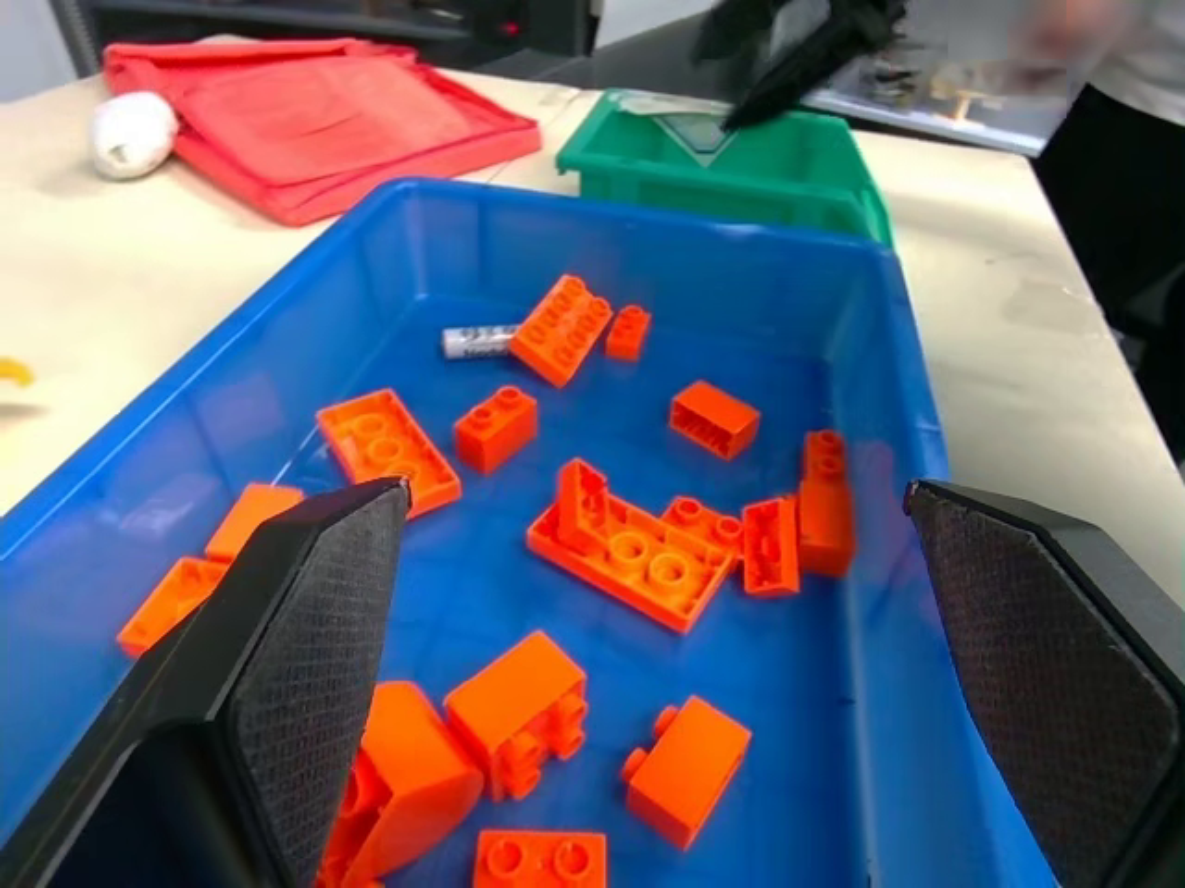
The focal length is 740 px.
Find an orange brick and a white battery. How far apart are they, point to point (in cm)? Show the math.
Orange brick: pixel (676, 781), depth ≈ 17.7 cm
White battery: pixel (463, 343), depth ≈ 31.5 cm
Difference in the image plane ≈ 14.7 cm
Depth difference = 31.5 - 17.7 = 13.8 cm
Total distance = sqrt(difference in the image plane^2 + depth difference^2) = sqrt(14.7^2 + 13.8^2) = 20.2 cm
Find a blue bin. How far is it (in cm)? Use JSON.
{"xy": [865, 785], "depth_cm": 19.0}
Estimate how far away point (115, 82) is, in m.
0.585
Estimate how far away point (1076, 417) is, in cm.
34.4
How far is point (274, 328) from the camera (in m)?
0.251
